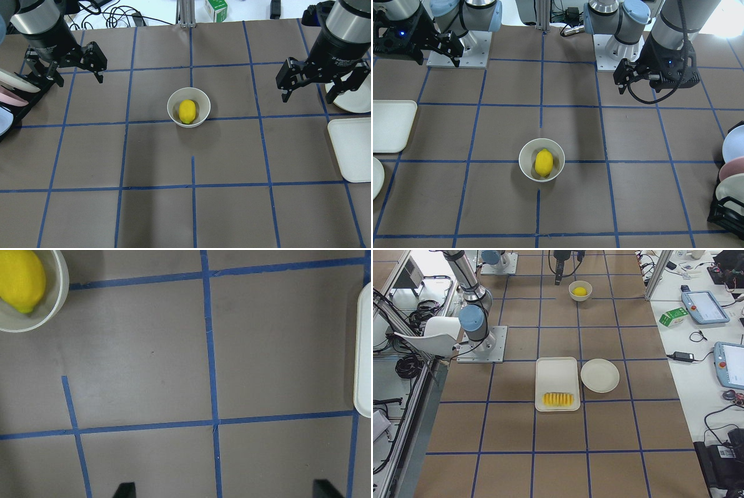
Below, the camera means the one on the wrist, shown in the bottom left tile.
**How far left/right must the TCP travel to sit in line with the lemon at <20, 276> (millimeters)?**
It's 253 mm left.

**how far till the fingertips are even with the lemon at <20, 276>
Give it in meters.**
About 0.243 m, forward only.

